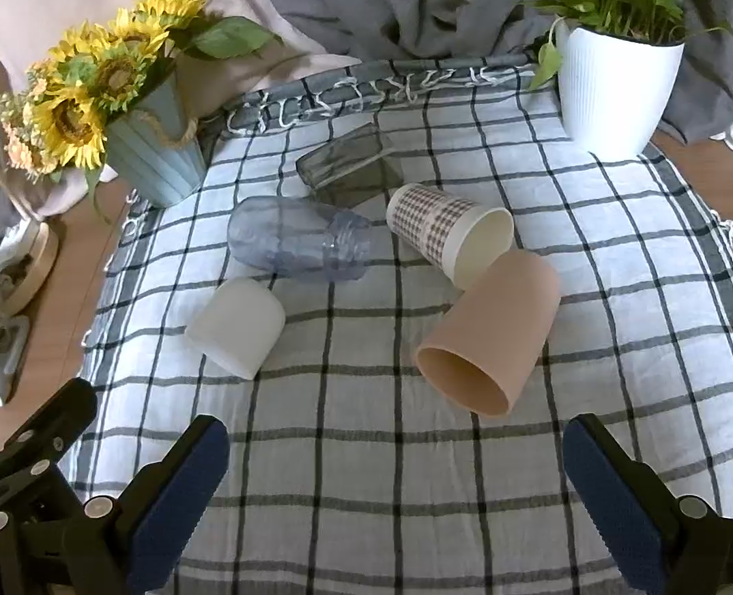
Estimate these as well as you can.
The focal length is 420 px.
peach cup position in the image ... 490,343
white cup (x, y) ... 238,326
